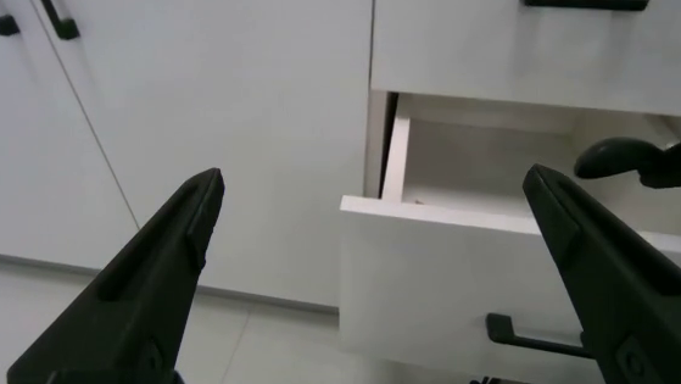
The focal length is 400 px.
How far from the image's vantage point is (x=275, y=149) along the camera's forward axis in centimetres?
50.7

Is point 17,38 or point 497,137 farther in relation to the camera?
point 497,137

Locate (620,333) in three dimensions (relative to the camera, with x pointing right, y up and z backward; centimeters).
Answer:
(6.0, -3.0, -8.3)

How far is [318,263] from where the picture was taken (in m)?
0.628

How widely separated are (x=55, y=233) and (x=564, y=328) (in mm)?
787

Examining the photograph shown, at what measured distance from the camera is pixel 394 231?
0.302 metres

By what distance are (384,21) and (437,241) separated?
0.223 metres

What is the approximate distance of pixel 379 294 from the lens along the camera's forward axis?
357mm

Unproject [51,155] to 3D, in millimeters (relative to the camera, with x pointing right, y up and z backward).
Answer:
(-418, 53, -587)

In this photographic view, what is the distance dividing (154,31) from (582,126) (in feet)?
2.046

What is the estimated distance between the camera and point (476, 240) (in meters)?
0.297

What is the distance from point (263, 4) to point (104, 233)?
497 millimetres

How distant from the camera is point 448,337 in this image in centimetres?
38.7

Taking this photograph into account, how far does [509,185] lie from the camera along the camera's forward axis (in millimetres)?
577

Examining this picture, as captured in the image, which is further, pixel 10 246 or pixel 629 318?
pixel 10 246

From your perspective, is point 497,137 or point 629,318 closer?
point 629,318

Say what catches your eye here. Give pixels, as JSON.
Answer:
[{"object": "spoon bowl", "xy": [619, 160]}]

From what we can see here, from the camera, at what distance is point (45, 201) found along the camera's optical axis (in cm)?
65.6
